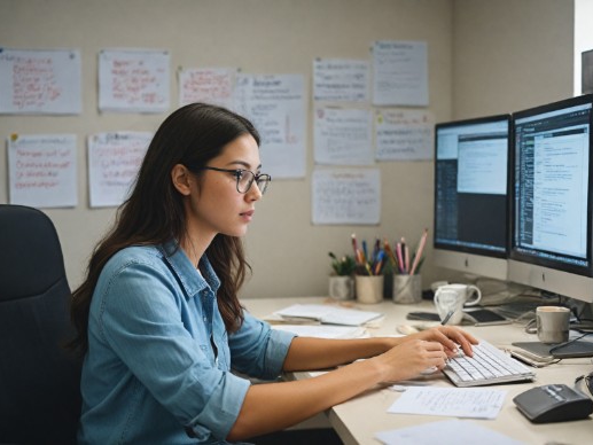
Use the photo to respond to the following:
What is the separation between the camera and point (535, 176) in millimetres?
1961

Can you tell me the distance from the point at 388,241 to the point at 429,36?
834mm

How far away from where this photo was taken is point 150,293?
4.29 ft

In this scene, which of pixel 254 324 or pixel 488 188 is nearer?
pixel 254 324

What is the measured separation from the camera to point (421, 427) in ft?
3.88

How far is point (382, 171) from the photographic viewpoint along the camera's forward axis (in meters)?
3.00

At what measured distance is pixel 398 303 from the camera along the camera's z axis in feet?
8.51

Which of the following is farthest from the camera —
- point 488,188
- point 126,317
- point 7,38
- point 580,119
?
point 7,38

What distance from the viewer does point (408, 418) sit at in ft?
4.12

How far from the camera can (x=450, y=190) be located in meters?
2.46

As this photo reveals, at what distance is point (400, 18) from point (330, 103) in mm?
443

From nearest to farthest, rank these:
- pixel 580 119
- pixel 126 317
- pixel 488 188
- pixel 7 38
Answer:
pixel 126 317 → pixel 580 119 → pixel 488 188 → pixel 7 38

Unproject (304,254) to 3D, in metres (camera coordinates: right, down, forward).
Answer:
(0.03, 0.12, 2.99)

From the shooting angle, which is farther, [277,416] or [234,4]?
[234,4]

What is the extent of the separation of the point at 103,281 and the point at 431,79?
2000 mm

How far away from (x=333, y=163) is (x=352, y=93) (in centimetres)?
28

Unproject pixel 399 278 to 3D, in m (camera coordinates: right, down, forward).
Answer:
(0.35, 0.19, 2.59)

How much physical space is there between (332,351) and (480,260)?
78 cm

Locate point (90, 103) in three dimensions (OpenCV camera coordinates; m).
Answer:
(-0.78, -0.45, 2.89)

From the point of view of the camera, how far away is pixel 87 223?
294cm

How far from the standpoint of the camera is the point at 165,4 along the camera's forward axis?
2.89m

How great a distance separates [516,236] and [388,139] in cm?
101

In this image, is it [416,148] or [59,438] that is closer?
[59,438]
